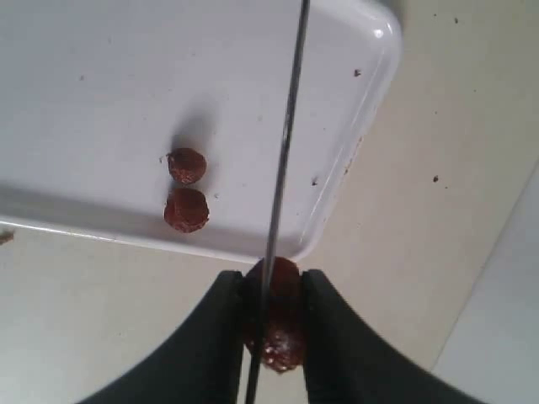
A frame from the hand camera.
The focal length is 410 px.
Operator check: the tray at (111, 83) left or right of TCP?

left

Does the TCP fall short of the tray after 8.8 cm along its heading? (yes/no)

yes

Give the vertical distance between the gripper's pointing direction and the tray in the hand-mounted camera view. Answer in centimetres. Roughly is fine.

up 5 cm

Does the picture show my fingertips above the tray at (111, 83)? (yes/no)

no

